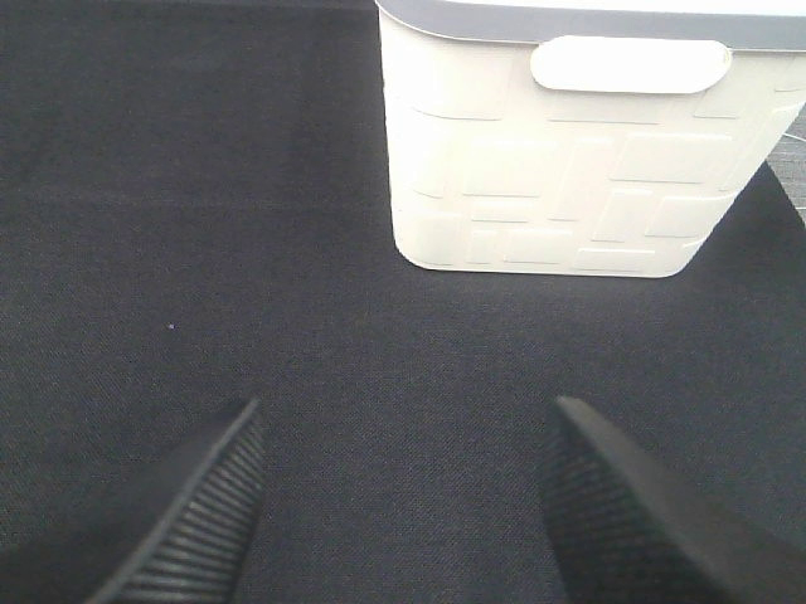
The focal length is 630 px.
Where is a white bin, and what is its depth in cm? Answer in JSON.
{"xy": [553, 176], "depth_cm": 36.2}
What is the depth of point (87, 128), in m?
0.532
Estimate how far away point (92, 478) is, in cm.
34.6
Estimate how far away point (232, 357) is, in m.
0.397
